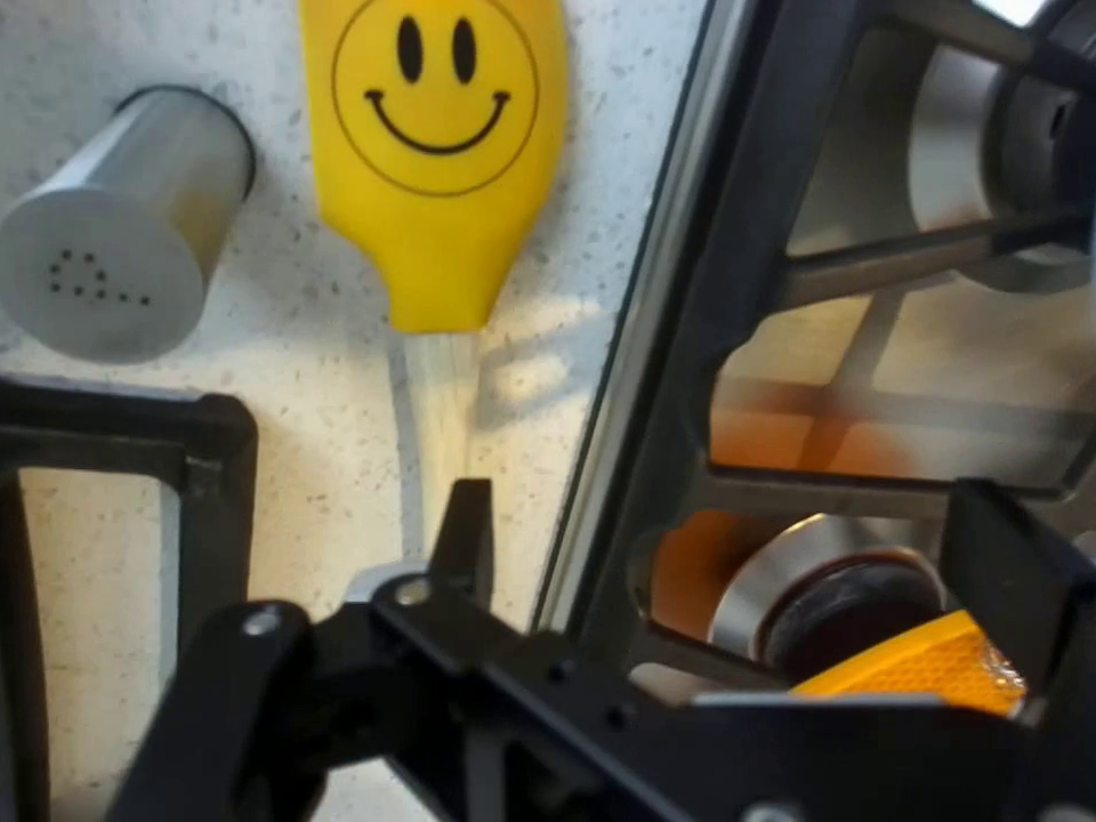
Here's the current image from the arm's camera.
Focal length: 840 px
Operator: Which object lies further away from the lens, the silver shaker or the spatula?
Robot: the spatula
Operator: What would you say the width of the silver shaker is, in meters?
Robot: 0.034 m
